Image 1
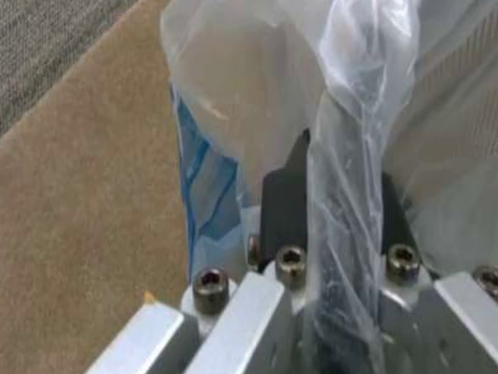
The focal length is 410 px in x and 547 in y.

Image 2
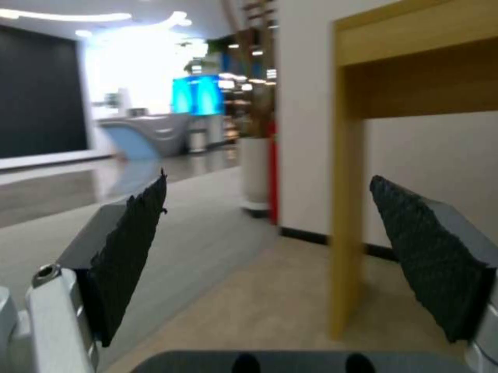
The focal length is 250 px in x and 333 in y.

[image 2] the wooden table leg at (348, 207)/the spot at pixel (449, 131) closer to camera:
The wooden table leg at (348, 207)
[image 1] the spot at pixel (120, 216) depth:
435 millimetres
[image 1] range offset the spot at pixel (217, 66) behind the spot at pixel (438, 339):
87 millimetres
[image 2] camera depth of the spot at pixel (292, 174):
1501 millimetres
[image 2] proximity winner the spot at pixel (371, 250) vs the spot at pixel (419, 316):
The spot at pixel (419, 316)
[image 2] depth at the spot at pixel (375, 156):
1238 millimetres
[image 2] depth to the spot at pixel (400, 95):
905 millimetres
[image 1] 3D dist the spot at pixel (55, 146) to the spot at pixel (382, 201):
408 millimetres
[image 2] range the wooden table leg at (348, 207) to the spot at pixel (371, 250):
553 millimetres
